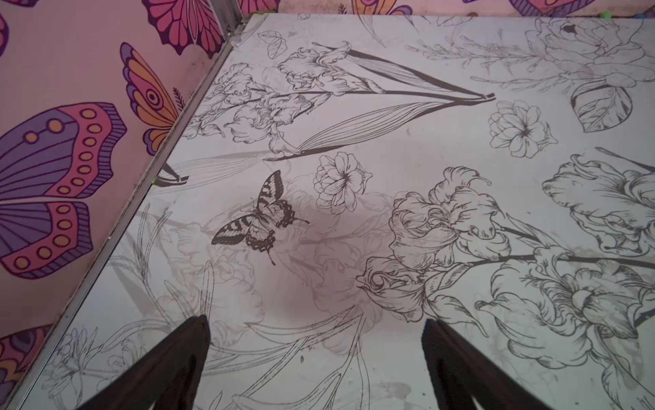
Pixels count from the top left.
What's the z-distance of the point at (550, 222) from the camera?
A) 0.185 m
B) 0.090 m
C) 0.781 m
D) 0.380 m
A)
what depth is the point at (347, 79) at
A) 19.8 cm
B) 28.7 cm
B)
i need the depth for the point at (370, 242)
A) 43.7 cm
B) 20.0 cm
B)
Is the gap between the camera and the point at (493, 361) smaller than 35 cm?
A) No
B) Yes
B)
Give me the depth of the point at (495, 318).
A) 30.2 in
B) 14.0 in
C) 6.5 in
C)
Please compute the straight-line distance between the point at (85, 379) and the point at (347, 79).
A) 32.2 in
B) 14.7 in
B)
